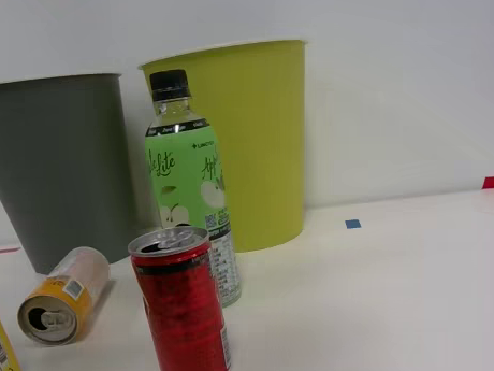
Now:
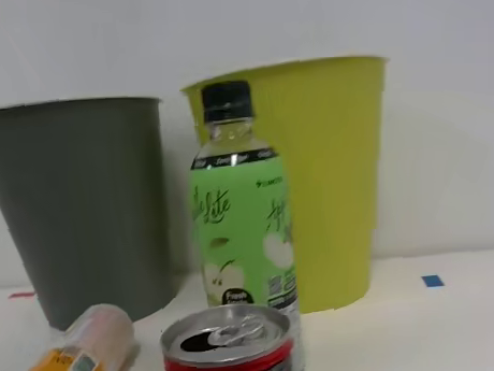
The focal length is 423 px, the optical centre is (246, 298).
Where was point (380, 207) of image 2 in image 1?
[314, 163]
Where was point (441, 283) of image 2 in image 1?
[360, 225]
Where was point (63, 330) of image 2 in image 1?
[50, 272]
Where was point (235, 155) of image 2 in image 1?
[177, 125]
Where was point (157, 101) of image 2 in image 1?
[118, 76]
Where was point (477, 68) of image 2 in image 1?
[388, 43]
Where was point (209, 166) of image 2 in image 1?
[159, 133]
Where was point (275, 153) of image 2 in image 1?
[206, 123]
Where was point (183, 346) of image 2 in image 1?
[142, 250]
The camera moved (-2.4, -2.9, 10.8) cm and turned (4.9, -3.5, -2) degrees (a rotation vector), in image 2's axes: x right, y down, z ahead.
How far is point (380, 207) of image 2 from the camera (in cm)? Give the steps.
In image 1: (314, 163)
Lens distortion: small
Corrected for the turn = (314, 163) rotated by (-4.9, 3.5, 2) degrees = (343, 203)
Shift in x = 343 - 380 = -37 px
Pixels from centre = 343 - 246 = 97 px
Depth = (focal length * move right - pixels from centre * move ahead) / shift = (423 * (-2.4) - 97 * 10.8) / (-37) = (-1015.2 - 1047.6) / (-37) = -2062.8 / (-37) = 55.8 cm
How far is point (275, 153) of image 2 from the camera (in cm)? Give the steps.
In image 1: (206, 123)
Lens distortion: small
Corrected for the turn = (206, 123) rotated by (-4.9, 3.5, 2) degrees = (238, 164)
Shift in x = 238 - 275 = -37 px
Pixels from centre = 238 - 246 = -8 px
Depth = (focal length * move right - pixels from centre * move ahead) / shift = (423 * (-2.4) - (-8) * 10.8) / (-37) = (-1015.2 - (-86.4)) / (-37) = -928.8 / (-37) = 25.1 cm
